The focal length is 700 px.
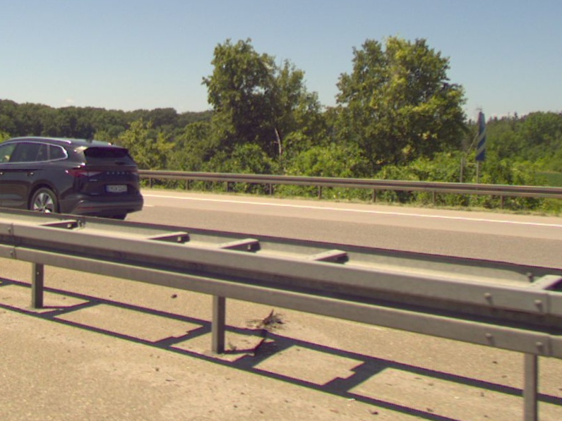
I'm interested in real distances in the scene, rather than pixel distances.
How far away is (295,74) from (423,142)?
8568 millimetres

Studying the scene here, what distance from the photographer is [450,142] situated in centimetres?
2913

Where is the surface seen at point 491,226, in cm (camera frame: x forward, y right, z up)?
(1693, 462, -27)

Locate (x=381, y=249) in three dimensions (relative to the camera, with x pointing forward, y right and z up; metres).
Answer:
(11.27, 1.49, -0.56)

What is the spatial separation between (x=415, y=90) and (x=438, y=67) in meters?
1.55

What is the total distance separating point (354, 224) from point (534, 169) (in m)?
11.5

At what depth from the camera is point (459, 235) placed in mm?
14361

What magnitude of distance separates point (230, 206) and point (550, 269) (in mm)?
4218

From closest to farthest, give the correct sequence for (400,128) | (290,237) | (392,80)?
(290,237)
(400,128)
(392,80)

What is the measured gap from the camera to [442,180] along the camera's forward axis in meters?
25.6

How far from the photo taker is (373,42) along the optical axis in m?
30.6

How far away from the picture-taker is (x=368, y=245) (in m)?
11.8

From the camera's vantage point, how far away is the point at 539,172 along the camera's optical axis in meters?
25.4

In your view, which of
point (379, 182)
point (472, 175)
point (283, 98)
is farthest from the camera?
point (283, 98)

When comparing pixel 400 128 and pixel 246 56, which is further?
pixel 246 56

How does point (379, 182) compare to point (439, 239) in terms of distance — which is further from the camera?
point (379, 182)

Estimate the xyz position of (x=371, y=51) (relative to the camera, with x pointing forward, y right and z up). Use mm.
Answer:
(30177, 3793, 6543)

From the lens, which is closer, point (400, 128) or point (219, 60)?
point (400, 128)

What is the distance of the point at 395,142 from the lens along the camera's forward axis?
29.2 metres

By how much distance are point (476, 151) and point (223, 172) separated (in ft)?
59.1

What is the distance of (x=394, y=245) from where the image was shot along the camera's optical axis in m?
11.9

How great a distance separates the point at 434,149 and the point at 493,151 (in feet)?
9.16

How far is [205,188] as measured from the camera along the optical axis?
1004cm
